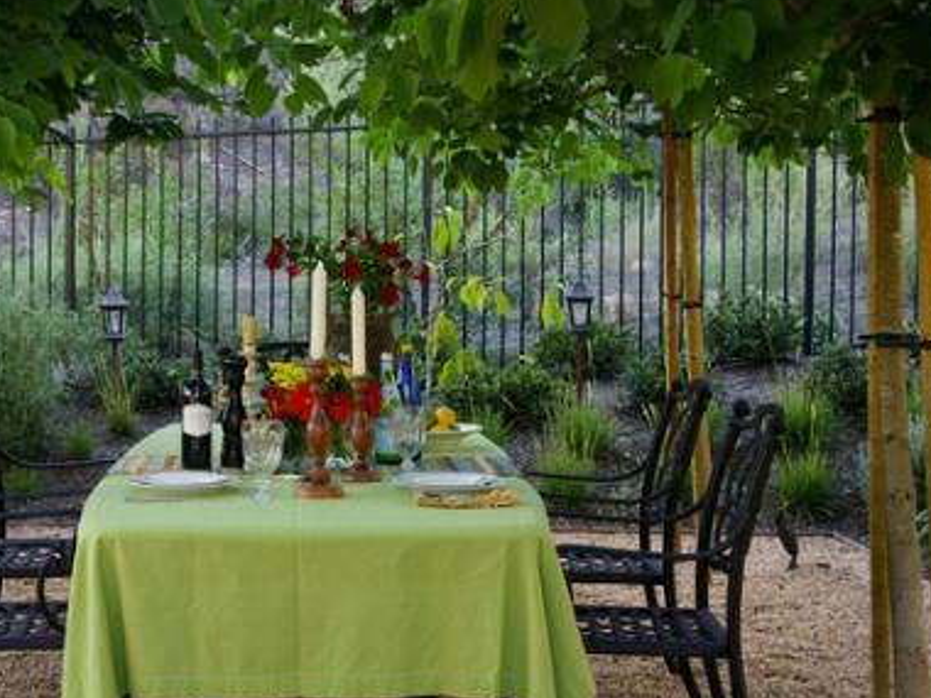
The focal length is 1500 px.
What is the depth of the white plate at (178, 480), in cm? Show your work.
Edges: (134, 481), (234, 481)
True span ≈ 24.1 cm
Apparent span = 234 - 134 = 100 px
Depth = focal length × true span / apparent span = 1500 × 24.1 / 100 = 361.5 cm
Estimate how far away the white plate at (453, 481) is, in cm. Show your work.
Edges: (395, 481), (496, 481)
True span ≈ 24.3 cm
Apparent span = 496 - 395 = 101 px
Depth = focal length × true span / apparent span = 1500 × 24.3 / 101 = 360.9 cm
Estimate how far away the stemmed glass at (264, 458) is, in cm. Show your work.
Edges: (265, 418), (259, 500)
True span ≈ 21.9 cm
Apparent span = √((265 - 259)² + (500 - 418)²) = 82 px
Depth = focal length × true span / apparent span = 1500 × 21.9 / 82 = 400.6 cm
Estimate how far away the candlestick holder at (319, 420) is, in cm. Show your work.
Edges: (310, 361), (324, 498)
True span ≈ 33.7 cm
Apparent span = √((324 - 310)² + (498 - 361)²) = 138 px
Depth = focal length × true span / apparent span = 1500 × 33.7 / 138 = 366.3 cm
